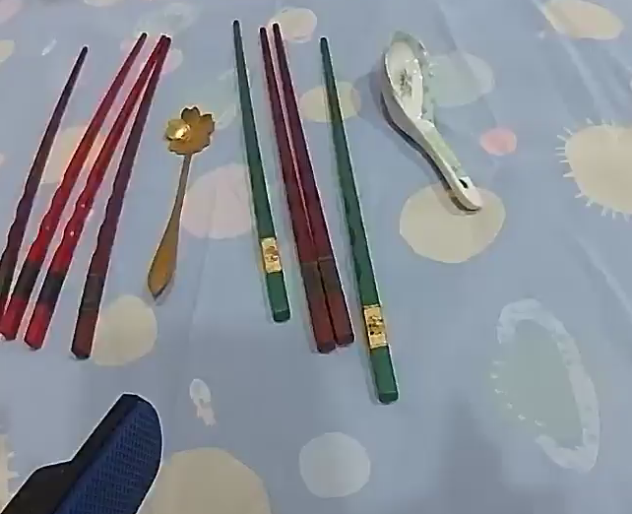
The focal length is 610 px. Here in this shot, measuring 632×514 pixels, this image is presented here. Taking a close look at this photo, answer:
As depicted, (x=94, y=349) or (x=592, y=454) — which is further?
(x=94, y=349)

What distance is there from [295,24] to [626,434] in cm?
31.4

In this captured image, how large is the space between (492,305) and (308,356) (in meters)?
0.075

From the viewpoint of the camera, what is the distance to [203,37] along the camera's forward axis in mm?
387

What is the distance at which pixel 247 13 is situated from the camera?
40.0 centimetres

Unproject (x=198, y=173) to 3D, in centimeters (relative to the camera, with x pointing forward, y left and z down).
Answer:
(30.4, 6.0, -4.1)

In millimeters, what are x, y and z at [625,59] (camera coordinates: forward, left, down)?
(320, -184, -120)

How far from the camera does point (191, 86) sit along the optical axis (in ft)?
1.159

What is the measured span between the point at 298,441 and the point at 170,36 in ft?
0.982

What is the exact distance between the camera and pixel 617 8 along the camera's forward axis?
357 mm

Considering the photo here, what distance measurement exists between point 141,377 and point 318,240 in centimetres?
9.4

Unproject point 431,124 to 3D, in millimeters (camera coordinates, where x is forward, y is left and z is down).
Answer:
(298, -57, -67)

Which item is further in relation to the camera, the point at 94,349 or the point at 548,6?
the point at 548,6

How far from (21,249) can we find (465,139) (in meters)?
0.233

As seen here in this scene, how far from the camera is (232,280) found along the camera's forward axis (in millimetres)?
259

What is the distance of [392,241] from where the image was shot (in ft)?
0.856

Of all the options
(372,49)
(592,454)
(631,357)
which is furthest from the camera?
(372,49)

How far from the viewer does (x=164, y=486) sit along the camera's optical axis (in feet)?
0.665

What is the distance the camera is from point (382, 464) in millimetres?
200

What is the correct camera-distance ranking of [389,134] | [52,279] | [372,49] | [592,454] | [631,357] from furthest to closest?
[372,49] → [389,134] → [52,279] → [631,357] → [592,454]

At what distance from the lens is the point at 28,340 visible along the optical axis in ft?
0.827

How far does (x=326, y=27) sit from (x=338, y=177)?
13.8 cm

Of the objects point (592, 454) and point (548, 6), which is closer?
point (592, 454)
